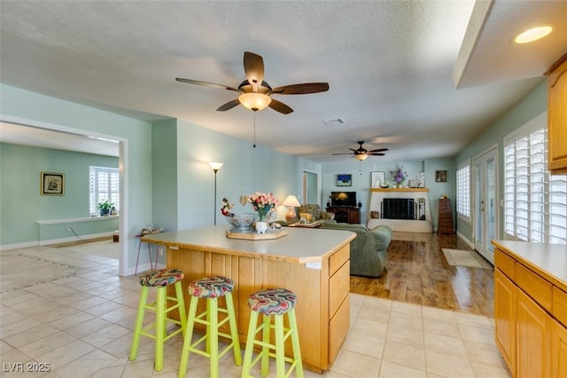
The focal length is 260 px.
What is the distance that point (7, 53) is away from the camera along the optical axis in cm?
224

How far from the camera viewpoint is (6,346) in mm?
2234

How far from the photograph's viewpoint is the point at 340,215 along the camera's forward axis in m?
9.77

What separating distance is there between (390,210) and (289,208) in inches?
171

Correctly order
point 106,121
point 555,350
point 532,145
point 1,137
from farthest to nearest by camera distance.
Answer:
point 1,137 → point 106,121 → point 532,145 → point 555,350

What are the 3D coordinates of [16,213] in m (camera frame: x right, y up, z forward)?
(-6.28, -0.57, 6.16)

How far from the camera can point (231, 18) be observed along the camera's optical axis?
1.75 meters

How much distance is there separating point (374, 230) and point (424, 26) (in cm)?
292

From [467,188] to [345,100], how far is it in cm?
508

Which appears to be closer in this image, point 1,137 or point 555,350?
point 555,350

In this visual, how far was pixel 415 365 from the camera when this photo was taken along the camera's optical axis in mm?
1987

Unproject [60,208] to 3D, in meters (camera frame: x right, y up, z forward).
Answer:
(-5.92, -0.51, 6.97)

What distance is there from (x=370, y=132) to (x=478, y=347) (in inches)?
147

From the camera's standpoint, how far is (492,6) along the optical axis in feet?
4.22

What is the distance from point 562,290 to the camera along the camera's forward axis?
3.91ft

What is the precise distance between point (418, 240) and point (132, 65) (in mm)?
7256

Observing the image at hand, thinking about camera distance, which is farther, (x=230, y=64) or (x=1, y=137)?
(x=1, y=137)

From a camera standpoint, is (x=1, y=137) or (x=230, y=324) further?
(x=1, y=137)

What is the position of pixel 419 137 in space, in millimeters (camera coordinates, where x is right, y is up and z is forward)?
(2862, 1072, 5516)

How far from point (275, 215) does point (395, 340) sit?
60.9 inches

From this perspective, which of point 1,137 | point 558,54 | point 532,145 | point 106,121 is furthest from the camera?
point 1,137

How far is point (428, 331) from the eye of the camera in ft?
8.07

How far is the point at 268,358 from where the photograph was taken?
78.7 inches
